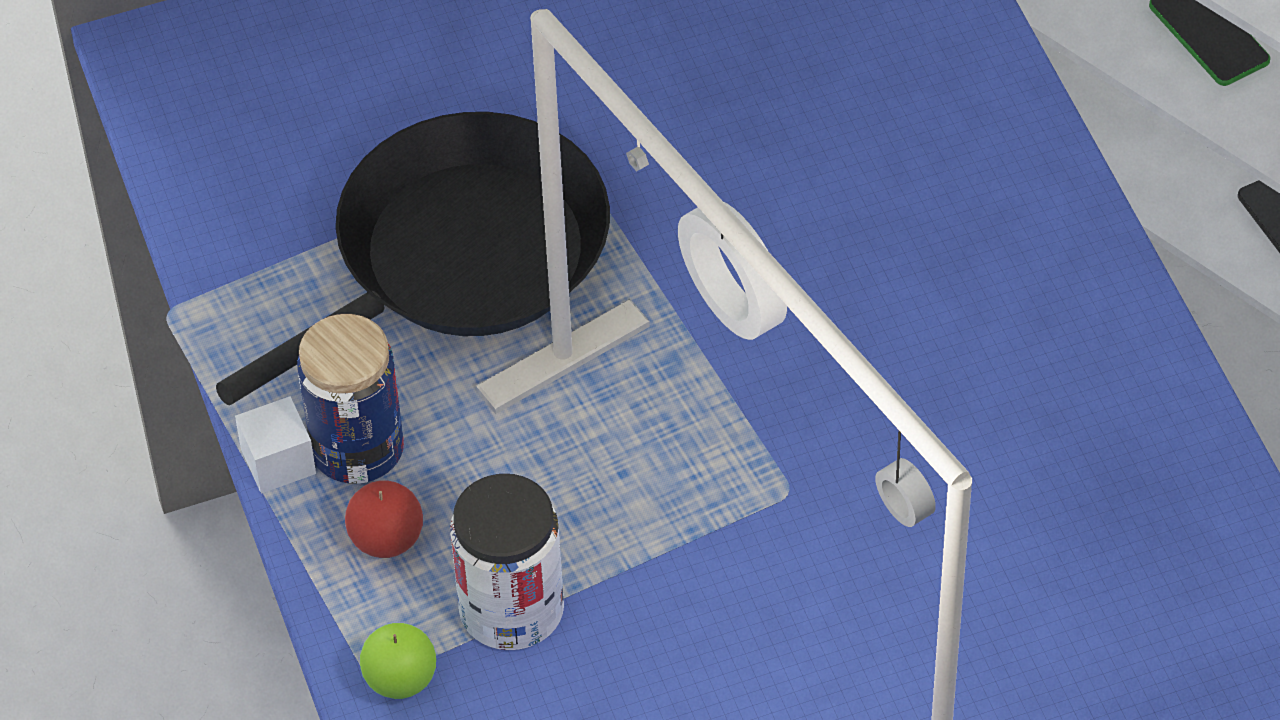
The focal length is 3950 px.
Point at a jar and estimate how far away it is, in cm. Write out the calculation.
Position in the image: (350, 398)
Edge pixels: (303, 404), (397, 392)
Apparent span = √((397 - 303)² + (404 - 392)²) = 95 px
Physical span ≈ 7.8 cm
Depth = focal length × physical span / apparent span = 3950 × 7.8 / 95 = 324.3 cm
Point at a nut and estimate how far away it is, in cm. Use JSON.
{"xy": [637, 158], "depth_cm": 299.5}
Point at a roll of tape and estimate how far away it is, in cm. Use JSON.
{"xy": [719, 282], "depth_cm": 303.1}
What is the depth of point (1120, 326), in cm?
341.5
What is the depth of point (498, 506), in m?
3.147
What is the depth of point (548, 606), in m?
3.202
